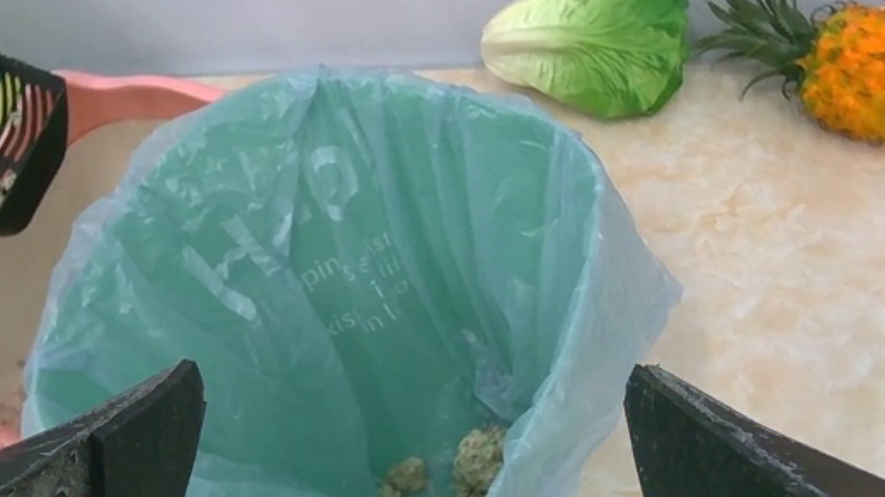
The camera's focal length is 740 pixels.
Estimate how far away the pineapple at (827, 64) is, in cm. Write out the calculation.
Physical size ≈ 8.8 cm
Endpoints: (814, 119), (843, 2)
Size in pixels = sqrt((843 - 814)^2 + (119 - 2)^2) = 121 px
Distance = focal length * physical size / size in pixels = 740 * 8.8 / 121 = 53.8 cm
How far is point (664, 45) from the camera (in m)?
0.605
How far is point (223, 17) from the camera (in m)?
0.745
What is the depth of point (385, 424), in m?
0.467
